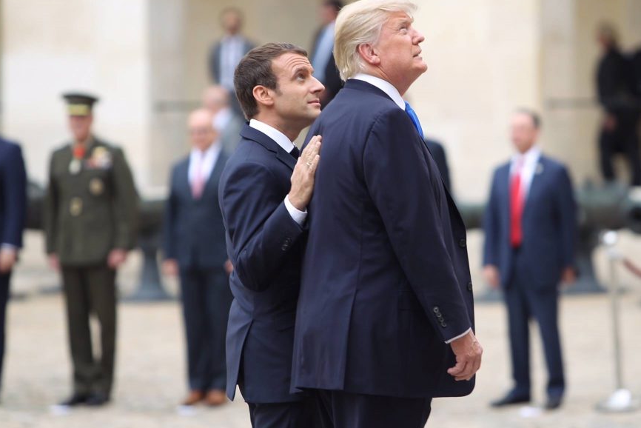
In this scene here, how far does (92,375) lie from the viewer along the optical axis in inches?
729

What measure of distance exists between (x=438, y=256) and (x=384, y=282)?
21cm

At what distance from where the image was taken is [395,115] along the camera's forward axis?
841 cm

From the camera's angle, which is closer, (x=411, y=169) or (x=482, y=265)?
(x=411, y=169)

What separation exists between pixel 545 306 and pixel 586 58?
26.3 meters

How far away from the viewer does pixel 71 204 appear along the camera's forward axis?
18582 millimetres

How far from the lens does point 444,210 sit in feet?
28.8

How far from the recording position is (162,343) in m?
23.7

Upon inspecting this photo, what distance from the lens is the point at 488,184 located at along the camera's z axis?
32.7 metres

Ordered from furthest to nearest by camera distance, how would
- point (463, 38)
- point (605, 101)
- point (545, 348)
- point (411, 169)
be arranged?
point (605, 101)
point (463, 38)
point (545, 348)
point (411, 169)

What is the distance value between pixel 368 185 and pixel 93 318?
1735 centimetres

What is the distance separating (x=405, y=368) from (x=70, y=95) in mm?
10174

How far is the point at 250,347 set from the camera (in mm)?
9251

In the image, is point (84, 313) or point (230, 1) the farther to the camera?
point (230, 1)

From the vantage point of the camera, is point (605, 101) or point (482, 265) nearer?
point (482, 265)

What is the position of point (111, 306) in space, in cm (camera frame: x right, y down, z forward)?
(-139, 62, 1861)

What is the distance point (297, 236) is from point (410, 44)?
70 cm

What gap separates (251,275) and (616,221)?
66.6 ft

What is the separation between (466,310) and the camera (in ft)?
27.8

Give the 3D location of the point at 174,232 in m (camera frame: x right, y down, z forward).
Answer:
(-1.00, 0.12, 19.22)

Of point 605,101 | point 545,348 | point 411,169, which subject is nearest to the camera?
point 411,169

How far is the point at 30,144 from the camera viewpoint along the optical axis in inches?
1415

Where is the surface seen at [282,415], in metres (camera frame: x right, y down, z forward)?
(-0.13, 0.67, 9.27)
